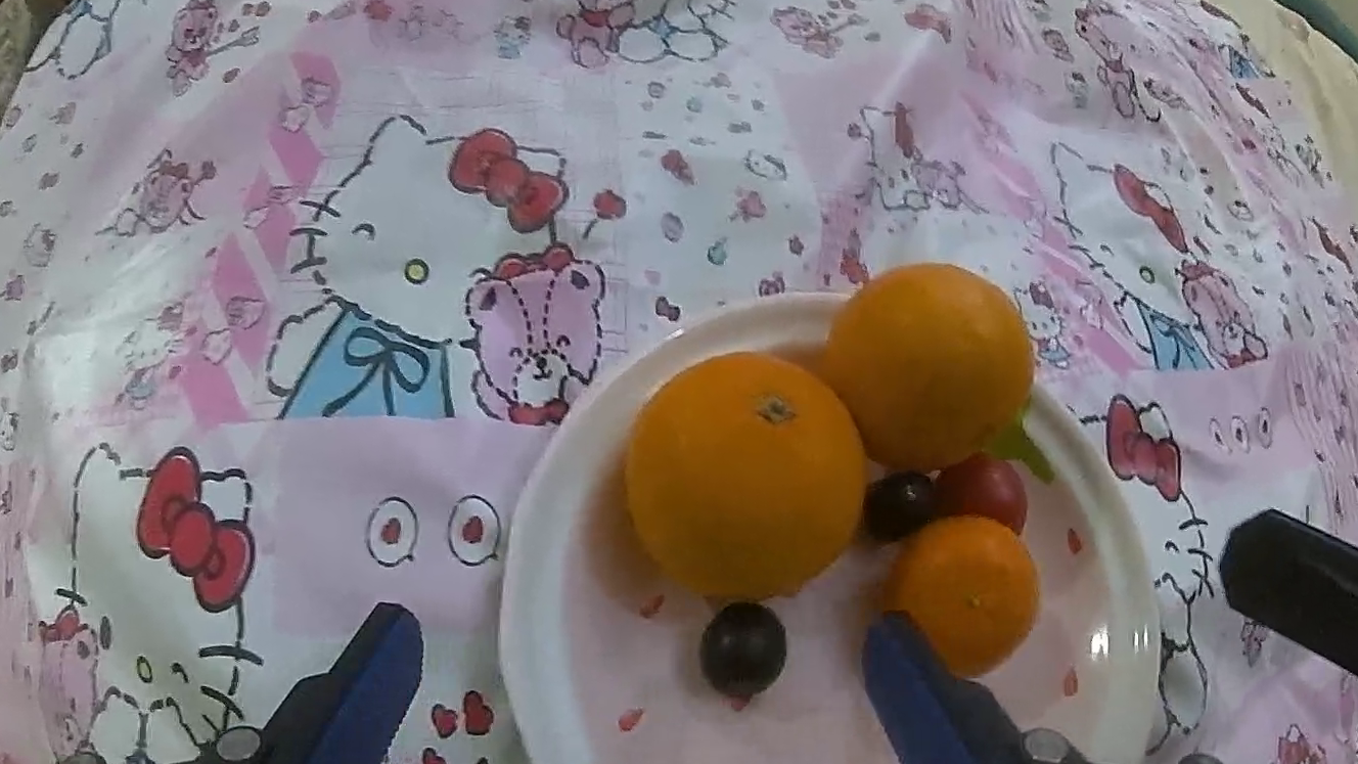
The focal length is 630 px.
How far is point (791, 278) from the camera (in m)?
0.202
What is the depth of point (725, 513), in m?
0.139
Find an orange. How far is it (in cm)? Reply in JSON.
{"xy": [747, 470], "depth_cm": 13.8}
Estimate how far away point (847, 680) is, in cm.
16.3
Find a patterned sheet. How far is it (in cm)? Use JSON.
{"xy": [491, 92], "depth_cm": 22.9}
